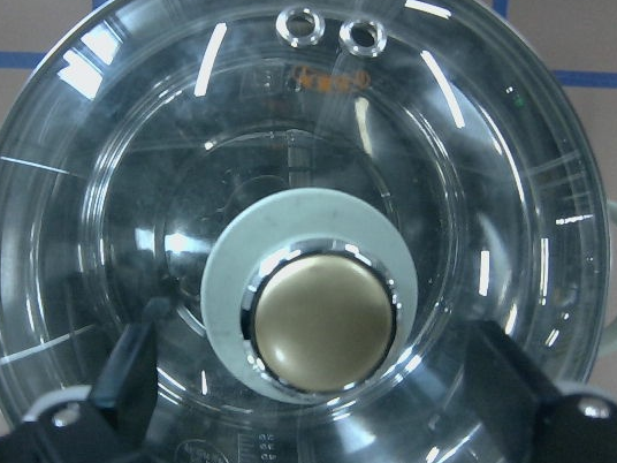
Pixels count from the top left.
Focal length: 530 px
For a 6 centimeters opening, is the lid knob narrow enough?
Answer:
yes
Camera-to-lid knob range in cm? Number only.
Answer:
12
